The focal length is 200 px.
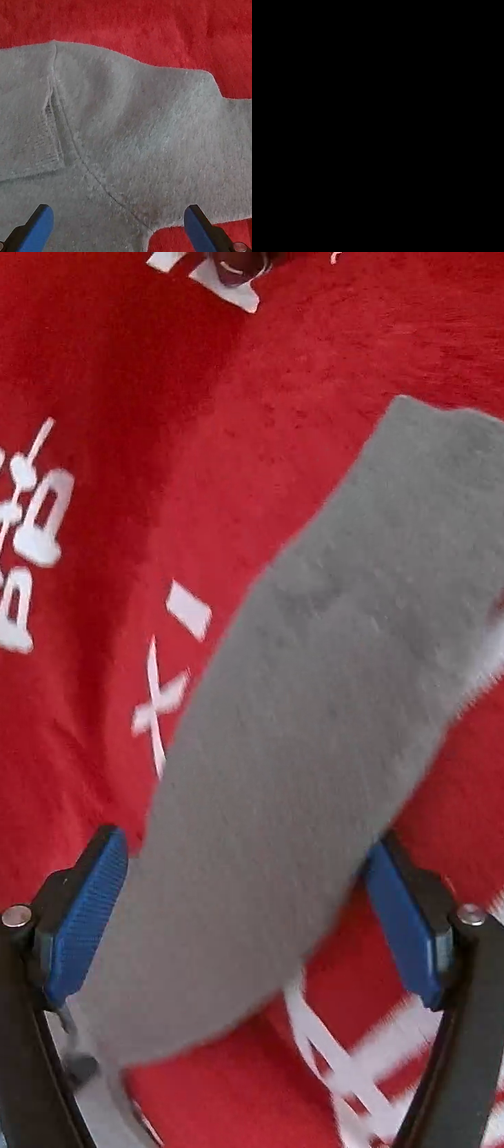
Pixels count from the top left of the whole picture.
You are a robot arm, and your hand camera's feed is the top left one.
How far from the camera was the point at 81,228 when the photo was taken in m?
0.13

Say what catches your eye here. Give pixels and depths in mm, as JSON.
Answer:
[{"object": "red blanket", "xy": [117, 1], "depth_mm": 189}, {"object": "grey sweater", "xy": [59, 166], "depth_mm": 146}]

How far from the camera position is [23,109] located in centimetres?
16.2

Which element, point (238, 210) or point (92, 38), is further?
point (92, 38)

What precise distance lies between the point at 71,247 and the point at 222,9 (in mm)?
329

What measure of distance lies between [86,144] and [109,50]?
0.10 m

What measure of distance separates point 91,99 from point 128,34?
10.6cm

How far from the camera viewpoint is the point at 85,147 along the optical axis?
0.15 meters

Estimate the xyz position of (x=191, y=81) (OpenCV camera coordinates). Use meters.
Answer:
(0.063, -0.045, 0.179)

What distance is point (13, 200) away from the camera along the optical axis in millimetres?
133

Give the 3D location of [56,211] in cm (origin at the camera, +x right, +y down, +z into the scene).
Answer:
(-5.4, 6.5, 13.3)

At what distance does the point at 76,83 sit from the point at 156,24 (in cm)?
13.3

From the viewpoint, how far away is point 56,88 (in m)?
0.17

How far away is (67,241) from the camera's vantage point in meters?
0.12

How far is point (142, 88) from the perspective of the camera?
17.6 centimetres

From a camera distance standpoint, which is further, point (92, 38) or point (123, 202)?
point (92, 38)

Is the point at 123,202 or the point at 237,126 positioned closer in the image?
the point at 123,202

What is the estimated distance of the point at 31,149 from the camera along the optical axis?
0.15m
